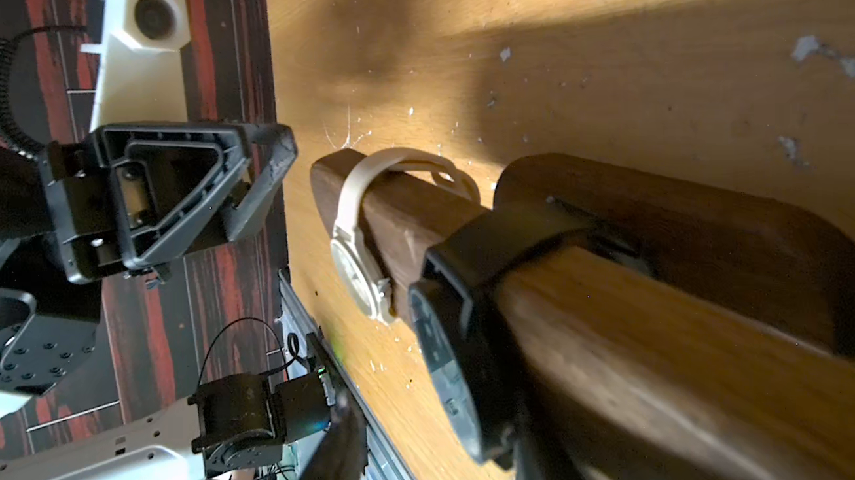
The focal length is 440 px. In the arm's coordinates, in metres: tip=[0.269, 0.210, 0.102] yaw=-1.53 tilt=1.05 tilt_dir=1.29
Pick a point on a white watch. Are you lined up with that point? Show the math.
White watch: pixel (360, 273)
Spot straight below the gripper: (441, 423)
Gap right in the picture: about -0.063 m
Gap up in the picture: about 0.010 m
Picture right, in the arm's axes = (cos(yaw), sin(yaw)) = (cos(-1.53), sin(-1.53)) = (0.041, -0.999)
Picture up, in the arm's axes = (-sin(yaw), cos(yaw)) = (0.999, 0.041)
Move = gap right * picture right + gap up * picture up = -0.063 * (0.041, -0.999) + 0.010 * (0.999, 0.041) = (0.007, 0.063) m
Goal = tip + move = (0.269, 0.210) + (0.007, 0.063) = (0.276, 0.273) m
Distance to move = sqrt(0.007^2 + 0.063^2) = 0.063 m
Lined up (within 0.02 m)? 0.063 >= 0.02, so no
